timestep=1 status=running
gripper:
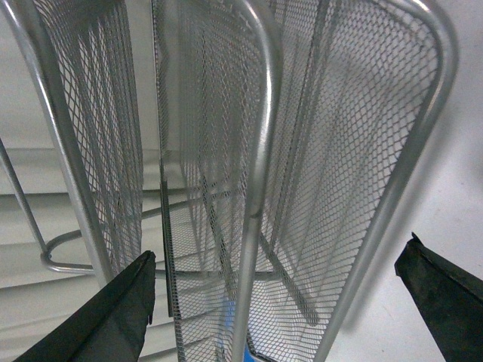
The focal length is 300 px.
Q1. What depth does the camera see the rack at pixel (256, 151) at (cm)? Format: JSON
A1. {"result_cm": 8.6}

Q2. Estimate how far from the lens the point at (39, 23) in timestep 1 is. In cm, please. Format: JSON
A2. {"result_cm": 7.3}

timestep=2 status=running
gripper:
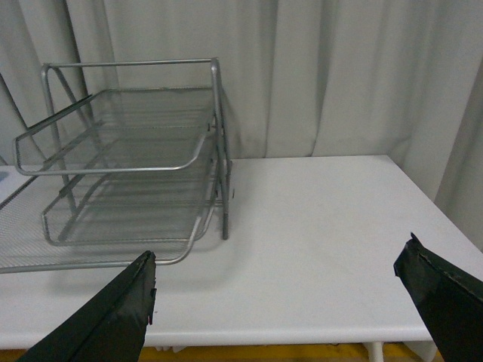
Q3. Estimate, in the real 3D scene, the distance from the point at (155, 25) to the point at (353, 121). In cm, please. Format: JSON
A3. {"result_cm": 46.6}

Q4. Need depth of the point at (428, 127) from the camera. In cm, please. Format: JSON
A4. {"result_cm": 64.8}

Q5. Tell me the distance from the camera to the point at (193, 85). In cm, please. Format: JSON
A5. {"result_cm": 63.9}

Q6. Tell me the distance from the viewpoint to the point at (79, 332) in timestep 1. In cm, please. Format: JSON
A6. {"result_cm": 6.5}

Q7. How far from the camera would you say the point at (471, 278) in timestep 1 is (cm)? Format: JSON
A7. {"result_cm": 7.9}

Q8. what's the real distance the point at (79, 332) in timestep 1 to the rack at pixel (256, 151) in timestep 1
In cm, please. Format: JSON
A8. {"result_cm": 6.2}

